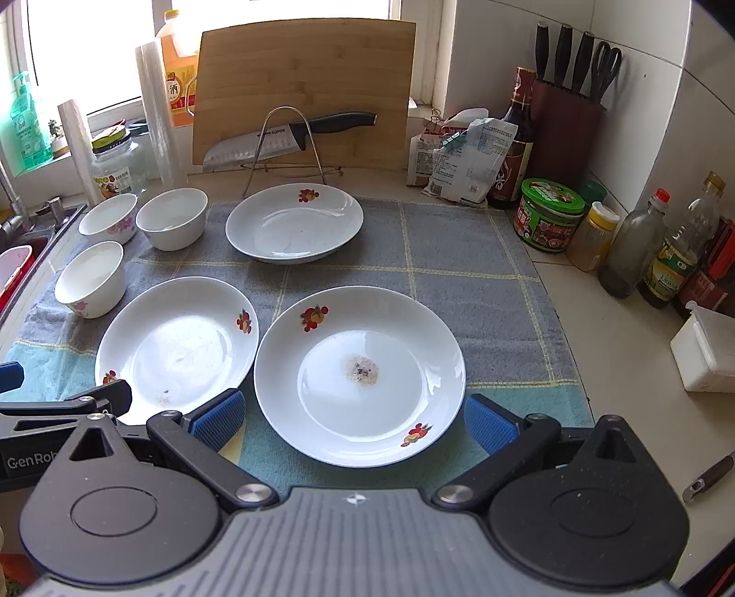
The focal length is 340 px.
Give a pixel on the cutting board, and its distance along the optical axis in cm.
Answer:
(308,83), 43.0 cm

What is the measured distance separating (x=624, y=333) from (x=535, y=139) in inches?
12.66

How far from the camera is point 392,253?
0.43 m

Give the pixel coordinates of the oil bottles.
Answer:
(680,257)

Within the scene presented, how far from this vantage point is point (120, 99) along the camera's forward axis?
56.6cm

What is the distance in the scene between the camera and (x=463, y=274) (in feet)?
1.33

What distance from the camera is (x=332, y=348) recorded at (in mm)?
325

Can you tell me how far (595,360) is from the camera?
330mm

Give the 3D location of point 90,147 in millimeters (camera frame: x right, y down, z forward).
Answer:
(-532, -335, 467)

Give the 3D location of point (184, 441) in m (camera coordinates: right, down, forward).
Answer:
(-0.041, 0.031, 0.072)

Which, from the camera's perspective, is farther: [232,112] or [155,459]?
[232,112]

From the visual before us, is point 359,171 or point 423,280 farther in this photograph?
point 359,171

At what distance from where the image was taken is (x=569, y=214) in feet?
1.29

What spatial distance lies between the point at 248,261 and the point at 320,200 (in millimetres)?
146

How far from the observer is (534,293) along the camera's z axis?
384 mm

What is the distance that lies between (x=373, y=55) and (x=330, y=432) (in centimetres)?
50.2

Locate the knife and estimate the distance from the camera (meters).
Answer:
[285, 138], 0.466 meters

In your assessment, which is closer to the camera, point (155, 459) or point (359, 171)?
point (155, 459)

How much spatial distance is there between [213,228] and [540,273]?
0.47 meters

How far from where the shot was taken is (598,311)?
0.38 meters

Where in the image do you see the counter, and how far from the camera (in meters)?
[611,349], 0.341 meters

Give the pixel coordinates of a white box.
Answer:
(708, 354)
